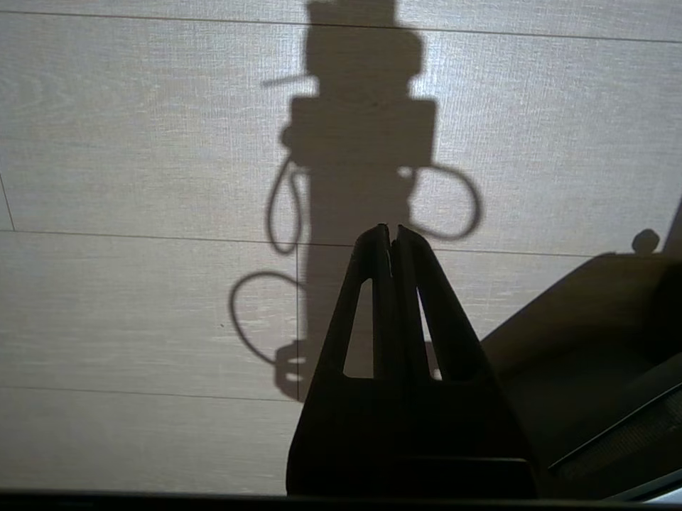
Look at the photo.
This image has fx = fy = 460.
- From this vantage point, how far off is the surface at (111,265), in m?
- ~0.481 meters
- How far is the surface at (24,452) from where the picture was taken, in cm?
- ~59.6 centimeters
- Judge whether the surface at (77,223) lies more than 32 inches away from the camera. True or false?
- False
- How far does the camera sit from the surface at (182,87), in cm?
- ~41.1 centimeters
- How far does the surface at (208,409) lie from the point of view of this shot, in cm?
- ~55.1 centimeters
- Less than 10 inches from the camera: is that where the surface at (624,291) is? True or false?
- False
